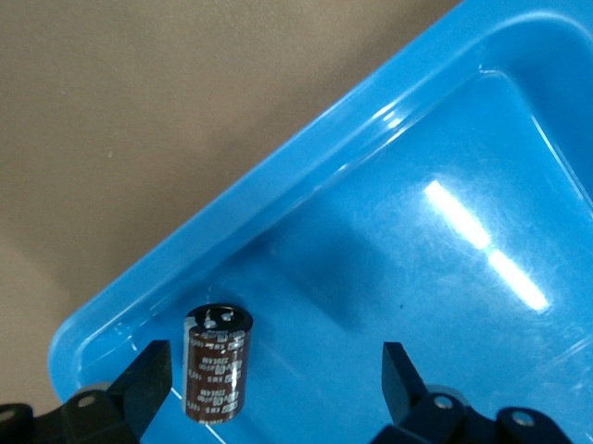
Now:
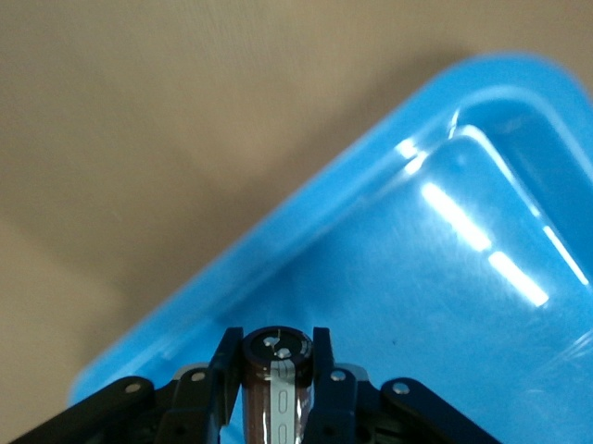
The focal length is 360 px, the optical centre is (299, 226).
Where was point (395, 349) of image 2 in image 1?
[400, 316]
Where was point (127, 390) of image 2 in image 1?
on the gripper
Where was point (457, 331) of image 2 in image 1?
[468, 299]
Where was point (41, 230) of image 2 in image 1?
[23, 170]
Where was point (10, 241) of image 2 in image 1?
out of view
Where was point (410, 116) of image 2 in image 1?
[434, 36]
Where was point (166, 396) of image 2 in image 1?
on the gripper
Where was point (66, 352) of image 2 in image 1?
[46, 307]
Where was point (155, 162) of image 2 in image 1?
[149, 97]
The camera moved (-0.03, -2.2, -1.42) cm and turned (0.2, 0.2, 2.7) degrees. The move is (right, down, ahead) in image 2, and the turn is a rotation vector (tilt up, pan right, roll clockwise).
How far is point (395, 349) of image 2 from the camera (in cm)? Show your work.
In image 1: (400, 316)
Lens distortion: small
Corrected for the turn = (400, 316) rotated by (-0.2, -0.2, -2.7) degrees = (403, 312)
Shift in y = 312 - 349 = -37 px
Pixels from centre = 312 - 226 = 86 px
Depth = (focal length · move down - pixels from centre · move ahead) / shift = (360 · (-2.2) - 86 · (-1.42)) / (-37) = (-792 - (-122.12)) / (-37) = -669.88 / (-37) = 18.1 cm
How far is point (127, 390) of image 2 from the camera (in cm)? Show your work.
In image 1: it moves with the camera, so can't triangulate
Depth ≈ 10.7 cm
